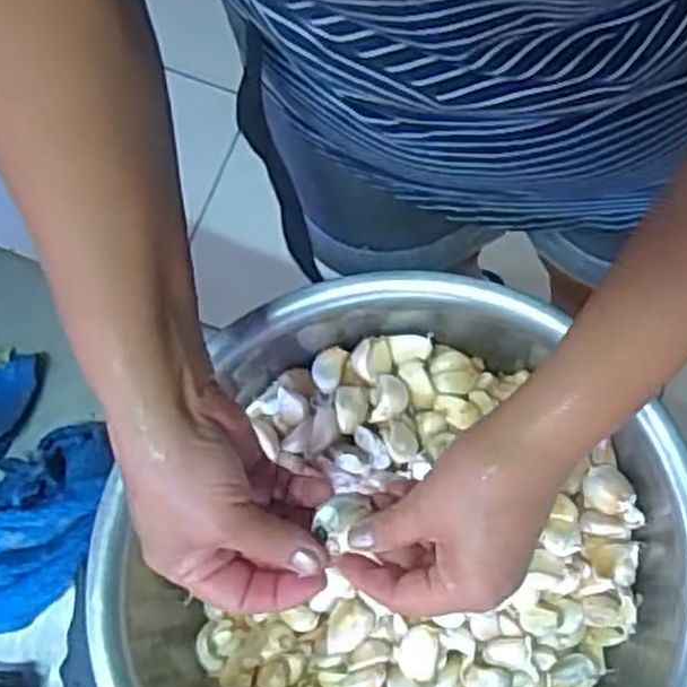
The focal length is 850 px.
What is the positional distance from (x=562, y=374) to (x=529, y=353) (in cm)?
24.5

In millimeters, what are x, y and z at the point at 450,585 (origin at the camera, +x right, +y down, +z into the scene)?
(48, 110, 372)

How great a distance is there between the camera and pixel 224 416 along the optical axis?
0.42 meters

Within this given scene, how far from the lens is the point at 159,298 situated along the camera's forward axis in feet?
1.35

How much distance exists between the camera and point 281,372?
60.3 centimetres

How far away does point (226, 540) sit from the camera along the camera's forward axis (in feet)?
1.34

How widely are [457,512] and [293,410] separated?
9.68 inches

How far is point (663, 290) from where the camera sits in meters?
0.34

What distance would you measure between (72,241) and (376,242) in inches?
13.29

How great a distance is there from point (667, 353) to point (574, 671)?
0.29 meters

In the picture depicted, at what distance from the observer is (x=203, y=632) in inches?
23.10

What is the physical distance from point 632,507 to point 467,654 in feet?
0.49

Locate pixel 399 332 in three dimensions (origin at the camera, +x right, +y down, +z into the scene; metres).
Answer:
(0.041, -0.006, 0.590)

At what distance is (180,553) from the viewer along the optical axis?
414mm

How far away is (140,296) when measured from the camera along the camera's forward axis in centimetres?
40.5

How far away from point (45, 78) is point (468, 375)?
31.5 cm

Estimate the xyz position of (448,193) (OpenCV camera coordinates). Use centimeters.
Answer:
(7.2, -9.8, 57.1)

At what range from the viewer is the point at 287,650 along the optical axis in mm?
571
